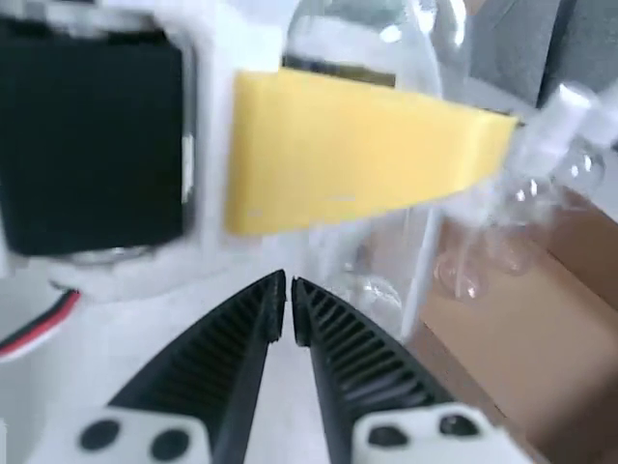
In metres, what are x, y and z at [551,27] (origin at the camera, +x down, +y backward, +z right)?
(-0.190, -0.406, 0.219)

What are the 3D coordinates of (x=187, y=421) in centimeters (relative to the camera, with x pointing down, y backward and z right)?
(3.2, -7.5, -2.2)

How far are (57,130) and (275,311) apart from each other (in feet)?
0.248

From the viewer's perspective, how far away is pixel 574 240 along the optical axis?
11.49 inches

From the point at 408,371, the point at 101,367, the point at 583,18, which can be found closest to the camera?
the point at 408,371

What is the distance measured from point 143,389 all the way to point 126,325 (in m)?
0.193

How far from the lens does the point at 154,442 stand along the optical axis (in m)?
0.070

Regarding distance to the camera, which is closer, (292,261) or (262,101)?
(262,101)

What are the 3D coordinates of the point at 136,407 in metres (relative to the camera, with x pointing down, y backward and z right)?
(0.032, -0.081, -0.033)

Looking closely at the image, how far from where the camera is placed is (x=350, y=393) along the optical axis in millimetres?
87

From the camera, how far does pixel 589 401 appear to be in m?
0.256

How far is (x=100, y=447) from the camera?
0.232ft

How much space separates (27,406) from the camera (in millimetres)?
223

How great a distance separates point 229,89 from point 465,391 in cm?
23.6

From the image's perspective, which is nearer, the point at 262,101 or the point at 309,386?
the point at 262,101

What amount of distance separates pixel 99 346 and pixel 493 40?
0.455 metres

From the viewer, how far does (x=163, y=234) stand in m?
0.078

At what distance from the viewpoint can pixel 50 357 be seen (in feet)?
0.795

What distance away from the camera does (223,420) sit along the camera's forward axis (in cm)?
8.2

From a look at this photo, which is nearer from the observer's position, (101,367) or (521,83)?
(101,367)

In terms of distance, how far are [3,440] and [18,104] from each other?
222mm

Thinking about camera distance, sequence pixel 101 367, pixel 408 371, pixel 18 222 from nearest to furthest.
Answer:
pixel 18 222, pixel 408 371, pixel 101 367

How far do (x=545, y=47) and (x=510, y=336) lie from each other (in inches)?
11.68
